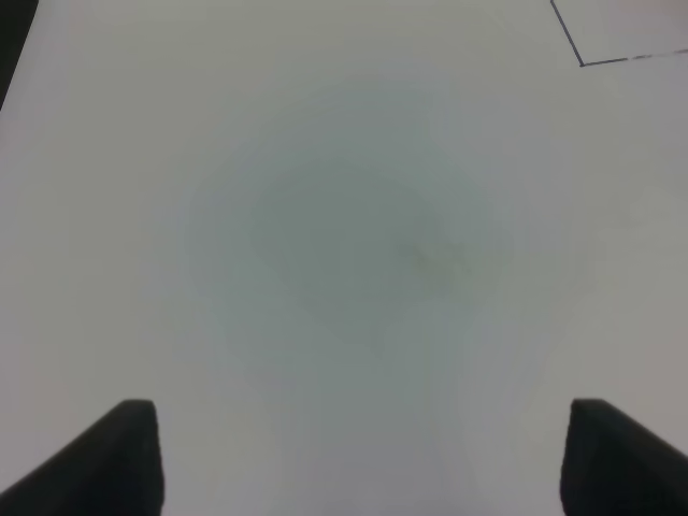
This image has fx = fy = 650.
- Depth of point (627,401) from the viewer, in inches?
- Close to 13.4 in.
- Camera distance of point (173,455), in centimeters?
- Somewhere near 33.9 cm.
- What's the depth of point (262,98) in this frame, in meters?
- Looks like 0.470 m.
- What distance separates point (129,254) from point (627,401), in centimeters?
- Close to 29.7 cm.
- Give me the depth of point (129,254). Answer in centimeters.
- About 40.4 cm from the camera.
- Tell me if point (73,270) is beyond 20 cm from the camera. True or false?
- True
